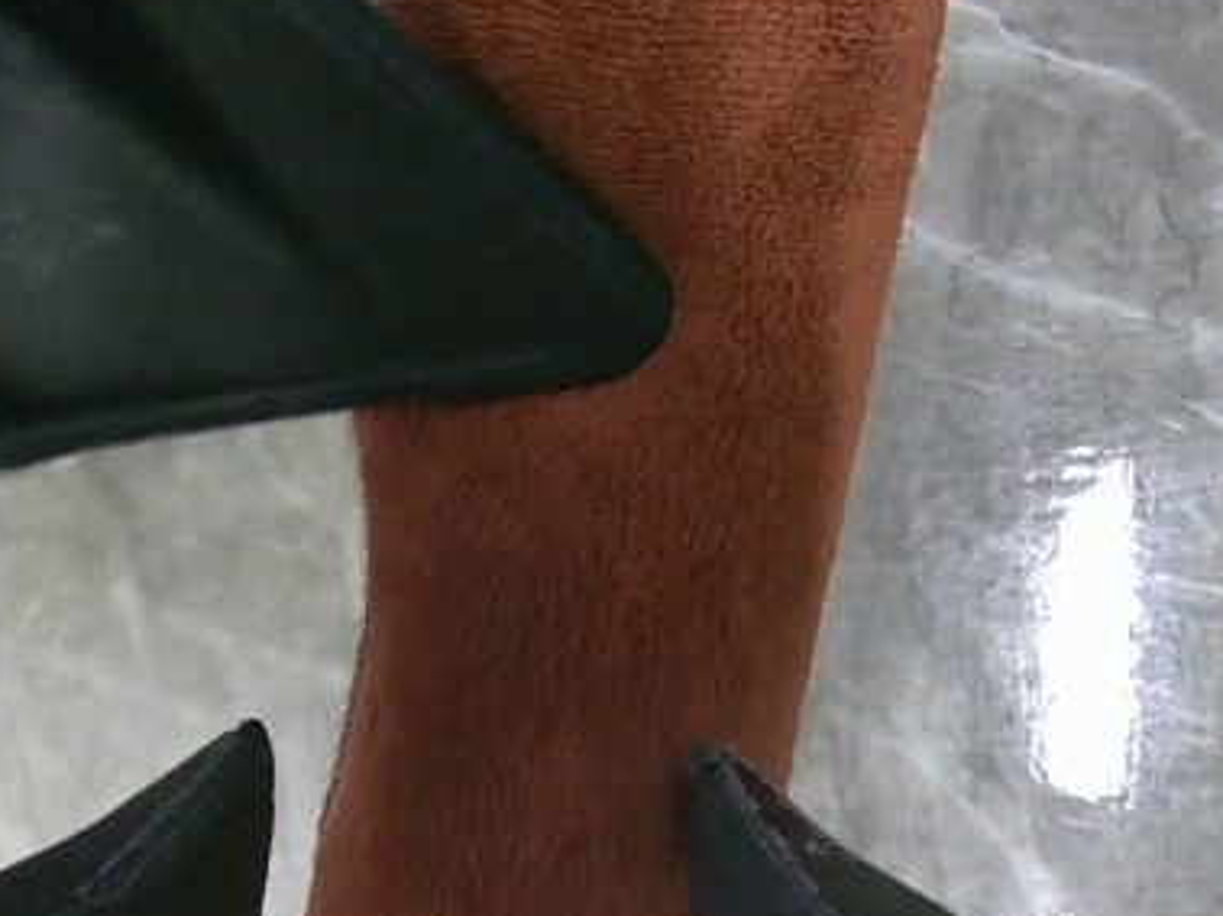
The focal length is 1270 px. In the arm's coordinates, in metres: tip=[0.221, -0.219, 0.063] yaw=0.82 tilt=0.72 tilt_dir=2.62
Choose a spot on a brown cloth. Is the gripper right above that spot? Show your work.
Brown cloth: at (710, 21)
Going straight down, the gripper lands at: (495, 741)
Offset right in the picture ≈ 0.024 m
Offset up in the picture ≈ 0.081 m
Picture right, in the arm's axes = (cos(yaw), sin(yaw)) = (cos(0.82), sin(0.82)) = (0.682, 0.731)
Picture up, in the arm's axes = (-sin(yaw), cos(yaw)) = (-0.731, 0.682)
Move = offset right × picture right + offset up × picture up = 0.024 × (0.682, 0.731) + 0.081 × (-0.731, 0.682) = (-0.043, 0.073) m
Target = tip + move = (0.221, -0.219) + (-0.043, 0.073) = (0.178, -0.146) m
Length of the move = √((-0.043)² + 0.073²) = 0.085 m
Lined up (within 0.02 m)? 0.085 ≥ 0.02, so no
